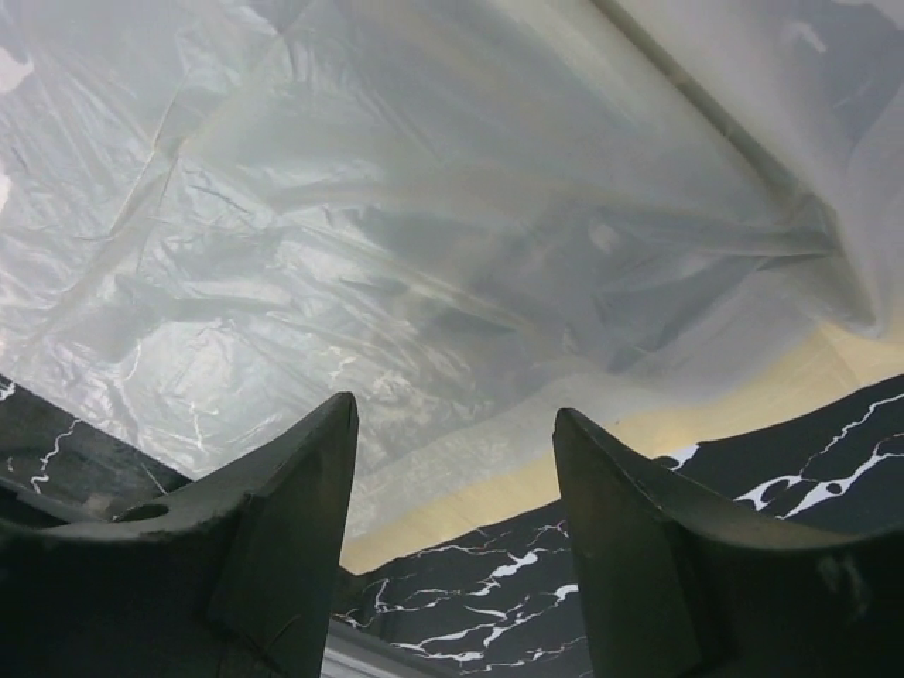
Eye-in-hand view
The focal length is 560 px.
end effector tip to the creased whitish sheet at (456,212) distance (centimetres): 5.4
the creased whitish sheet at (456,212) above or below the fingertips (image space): above
